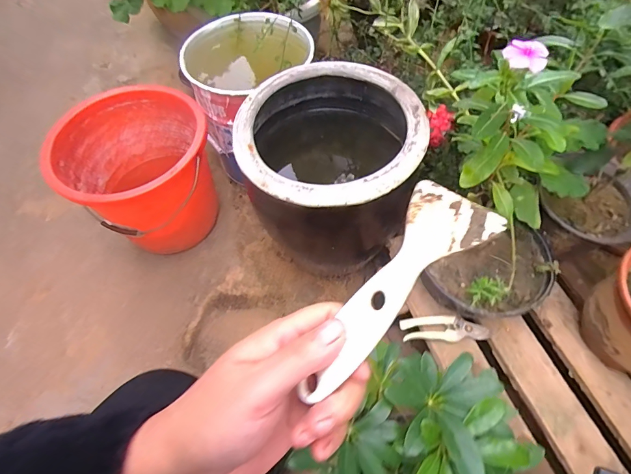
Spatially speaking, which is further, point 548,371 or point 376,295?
point 548,371

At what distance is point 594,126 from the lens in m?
0.56

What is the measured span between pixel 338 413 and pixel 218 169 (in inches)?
37.09

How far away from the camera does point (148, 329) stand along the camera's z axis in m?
0.84

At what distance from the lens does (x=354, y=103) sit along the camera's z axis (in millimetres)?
774

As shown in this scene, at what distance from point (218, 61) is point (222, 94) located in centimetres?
33.8

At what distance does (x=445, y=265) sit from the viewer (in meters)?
0.67

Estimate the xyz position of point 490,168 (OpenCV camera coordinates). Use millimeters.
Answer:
(239, -93, 497)

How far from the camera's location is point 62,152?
0.76 metres

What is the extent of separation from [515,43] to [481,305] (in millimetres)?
415

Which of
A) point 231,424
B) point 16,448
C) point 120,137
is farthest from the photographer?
point 120,137

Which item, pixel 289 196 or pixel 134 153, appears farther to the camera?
pixel 134 153

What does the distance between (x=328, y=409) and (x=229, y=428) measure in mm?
49

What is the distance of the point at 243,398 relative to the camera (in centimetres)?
17.9

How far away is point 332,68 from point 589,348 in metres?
0.69

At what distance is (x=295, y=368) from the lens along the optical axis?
18.4 cm

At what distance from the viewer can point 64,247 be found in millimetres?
907

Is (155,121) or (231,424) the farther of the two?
(155,121)

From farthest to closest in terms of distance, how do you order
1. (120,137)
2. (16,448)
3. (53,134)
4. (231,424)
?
(120,137), (53,134), (16,448), (231,424)

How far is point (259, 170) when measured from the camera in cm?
57.2

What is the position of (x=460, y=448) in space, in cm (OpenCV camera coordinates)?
(13.8, 20.0, 34.7)

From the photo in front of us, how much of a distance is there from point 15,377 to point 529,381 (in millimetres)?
1021

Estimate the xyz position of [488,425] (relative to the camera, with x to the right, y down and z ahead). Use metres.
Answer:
(0.174, 0.190, 0.369)
